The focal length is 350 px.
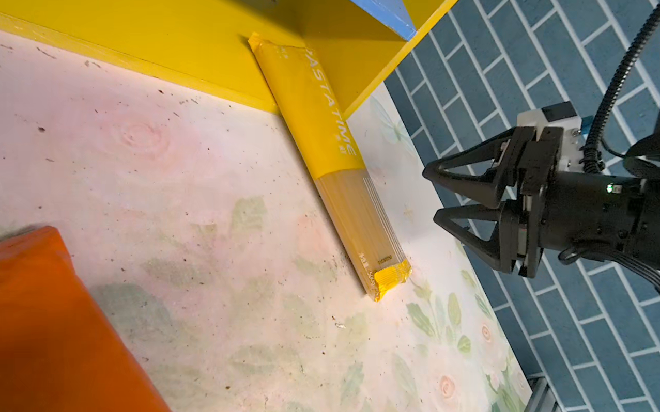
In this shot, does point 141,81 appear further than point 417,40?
No

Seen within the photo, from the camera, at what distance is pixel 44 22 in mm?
275

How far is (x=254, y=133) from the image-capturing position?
36.6 cm

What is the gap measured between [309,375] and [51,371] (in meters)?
0.166

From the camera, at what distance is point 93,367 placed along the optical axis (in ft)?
0.537

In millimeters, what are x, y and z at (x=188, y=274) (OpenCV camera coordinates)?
(-98, 47, 251)

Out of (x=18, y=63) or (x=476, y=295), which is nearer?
(x=18, y=63)

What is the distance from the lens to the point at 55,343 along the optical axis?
160 millimetres

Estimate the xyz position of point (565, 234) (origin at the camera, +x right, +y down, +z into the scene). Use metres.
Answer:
(0.161, 0.018, 0.222)

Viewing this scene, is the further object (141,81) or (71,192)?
(141,81)

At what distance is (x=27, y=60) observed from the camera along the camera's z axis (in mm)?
265

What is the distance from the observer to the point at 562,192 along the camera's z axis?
22.4 centimetres

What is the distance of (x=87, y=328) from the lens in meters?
0.174

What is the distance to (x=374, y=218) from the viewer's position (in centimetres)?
36.6

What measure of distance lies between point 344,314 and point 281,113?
21.6cm

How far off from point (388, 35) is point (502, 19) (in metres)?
0.293

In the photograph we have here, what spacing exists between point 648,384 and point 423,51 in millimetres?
626
